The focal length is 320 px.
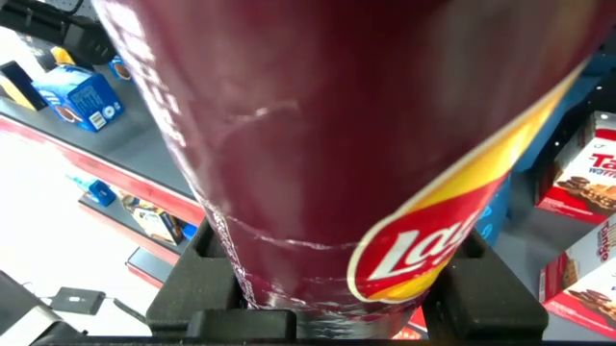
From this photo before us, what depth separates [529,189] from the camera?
47.0 centimetres

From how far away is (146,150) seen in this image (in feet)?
1.844

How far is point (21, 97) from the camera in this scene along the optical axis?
60.3 cm

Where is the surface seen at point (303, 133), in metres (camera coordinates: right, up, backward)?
(0.000, 0.005, -0.039)

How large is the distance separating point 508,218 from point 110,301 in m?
1.631

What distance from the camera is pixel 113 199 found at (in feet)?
3.277

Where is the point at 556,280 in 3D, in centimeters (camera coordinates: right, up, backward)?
(27.9, -11.7, -34.3)

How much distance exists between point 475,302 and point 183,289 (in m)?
0.070

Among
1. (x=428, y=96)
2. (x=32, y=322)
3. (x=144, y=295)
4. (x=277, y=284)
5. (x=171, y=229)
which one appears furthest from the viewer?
(x=144, y=295)

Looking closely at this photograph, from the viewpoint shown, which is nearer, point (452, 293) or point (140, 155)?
point (452, 293)

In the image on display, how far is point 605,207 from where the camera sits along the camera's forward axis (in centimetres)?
40.0

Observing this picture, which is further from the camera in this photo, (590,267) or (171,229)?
(171,229)

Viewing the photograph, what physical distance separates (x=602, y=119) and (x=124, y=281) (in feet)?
5.613

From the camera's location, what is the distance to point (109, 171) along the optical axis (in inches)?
22.22

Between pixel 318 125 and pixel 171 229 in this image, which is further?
pixel 171 229

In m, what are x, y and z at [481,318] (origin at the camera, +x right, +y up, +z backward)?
(0.039, -0.032, -0.068)

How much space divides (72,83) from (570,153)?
788mm

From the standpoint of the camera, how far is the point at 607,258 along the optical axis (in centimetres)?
27.2

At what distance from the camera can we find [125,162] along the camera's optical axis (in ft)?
1.797

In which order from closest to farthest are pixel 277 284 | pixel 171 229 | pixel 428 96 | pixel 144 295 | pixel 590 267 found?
1. pixel 428 96
2. pixel 277 284
3. pixel 590 267
4. pixel 171 229
5. pixel 144 295

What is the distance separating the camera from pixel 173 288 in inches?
3.06

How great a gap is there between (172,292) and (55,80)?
0.675 metres
